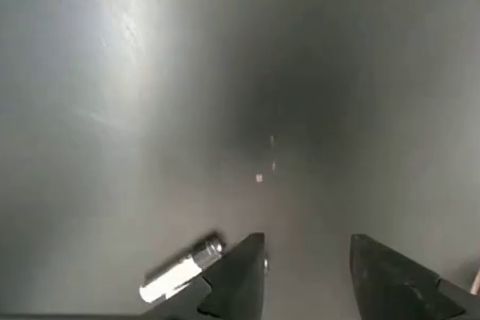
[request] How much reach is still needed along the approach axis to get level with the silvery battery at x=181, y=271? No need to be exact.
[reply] ~5 cm
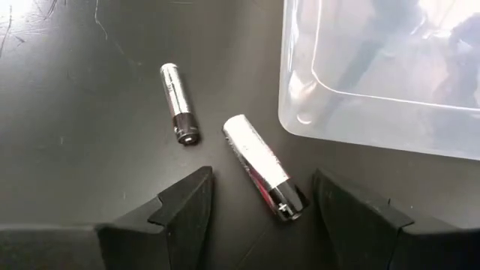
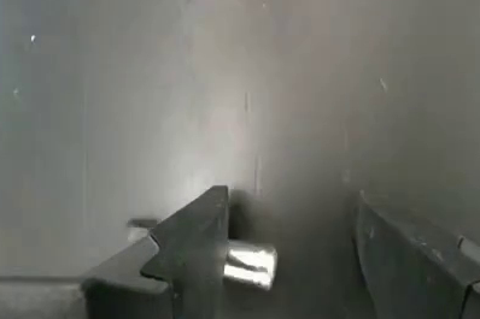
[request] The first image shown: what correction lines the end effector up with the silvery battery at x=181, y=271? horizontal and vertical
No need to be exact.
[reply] 6 cm left, 4 cm down
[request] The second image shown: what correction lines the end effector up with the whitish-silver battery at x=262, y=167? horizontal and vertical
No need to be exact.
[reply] 0 cm left, 1 cm up
